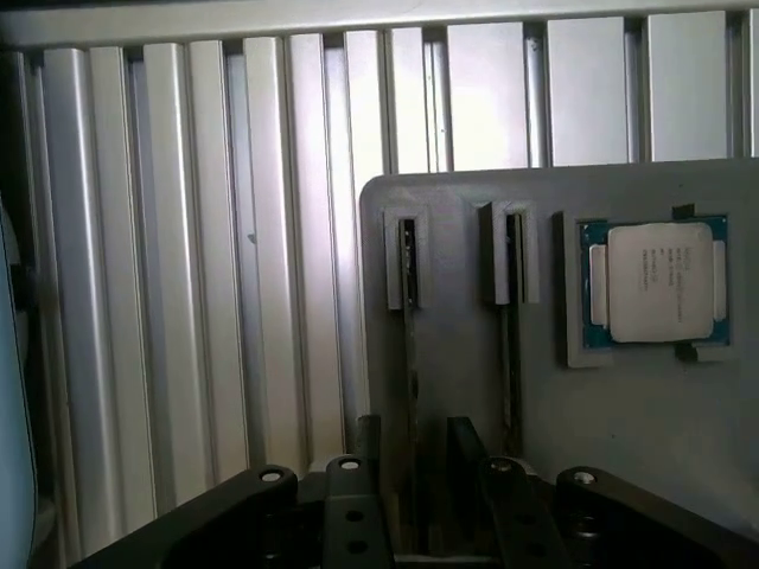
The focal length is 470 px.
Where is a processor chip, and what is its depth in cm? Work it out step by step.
Position in the image: (659, 261)
Opposite edges: (661, 223), (661, 341)
Apparent span = 341 - 223 = 118 px
True span ≈ 4.2 cm
Depth = focal length * true span / apparent span = 470 * 4.2 / 118 = 16.7 cm
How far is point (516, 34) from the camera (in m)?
0.184
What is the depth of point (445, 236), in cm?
17.8
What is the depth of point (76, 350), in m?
0.191
